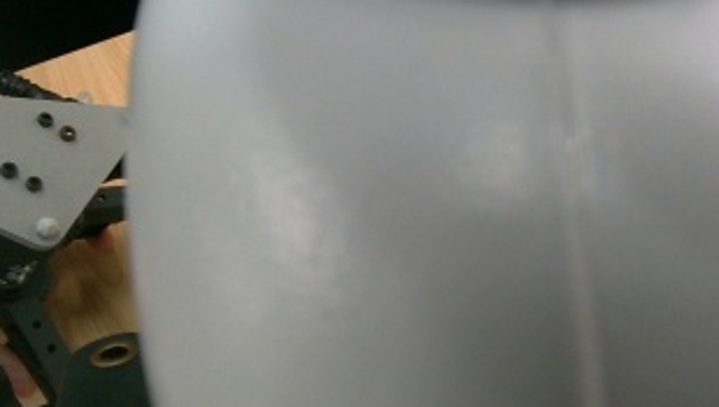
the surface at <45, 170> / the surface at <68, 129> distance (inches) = 0.7
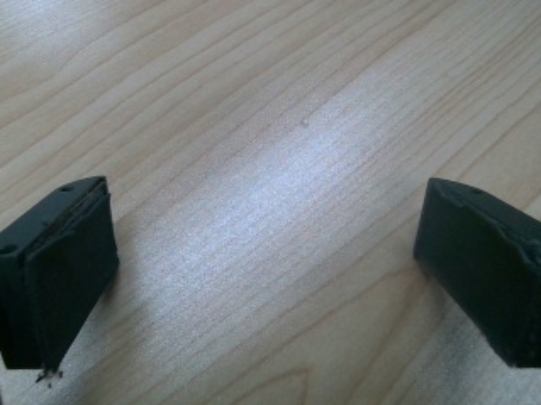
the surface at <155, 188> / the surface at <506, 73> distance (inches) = 5.1
